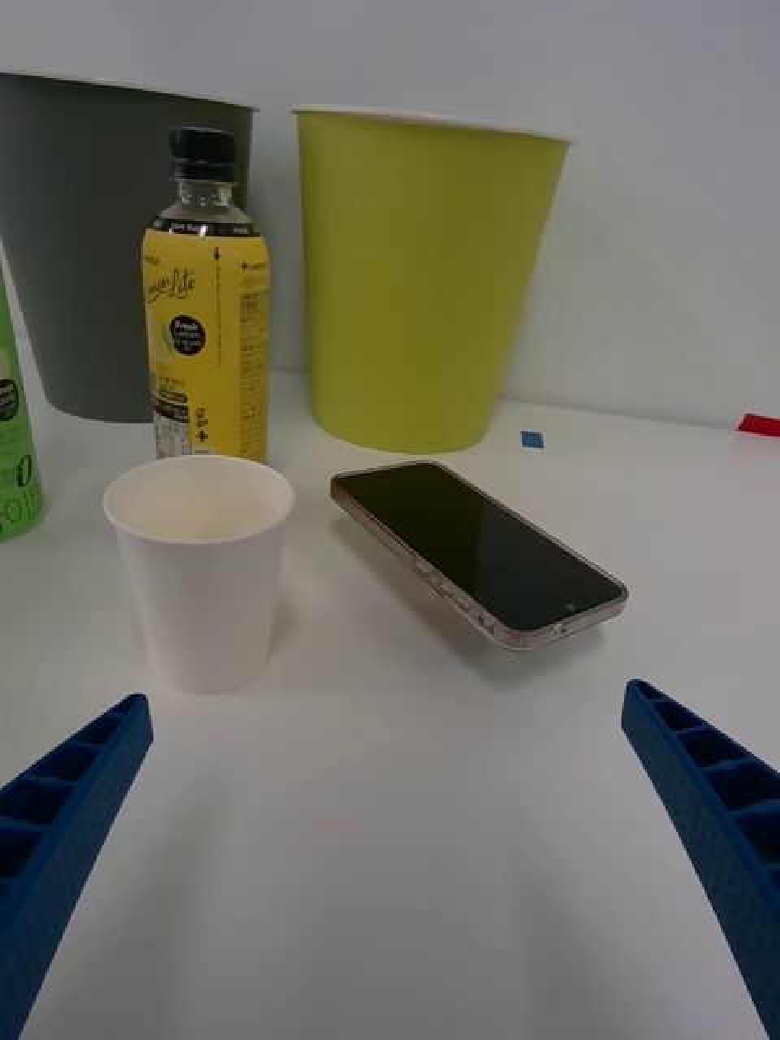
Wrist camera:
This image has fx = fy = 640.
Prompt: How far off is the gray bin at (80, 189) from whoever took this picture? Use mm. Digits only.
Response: 408

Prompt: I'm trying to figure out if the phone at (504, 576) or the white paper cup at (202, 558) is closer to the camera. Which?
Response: white paper cup

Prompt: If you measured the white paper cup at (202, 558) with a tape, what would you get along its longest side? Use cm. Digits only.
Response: 9.8

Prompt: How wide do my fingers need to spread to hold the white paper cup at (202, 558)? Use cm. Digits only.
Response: 5.9

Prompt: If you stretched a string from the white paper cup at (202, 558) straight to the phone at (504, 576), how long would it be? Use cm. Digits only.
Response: 14.4

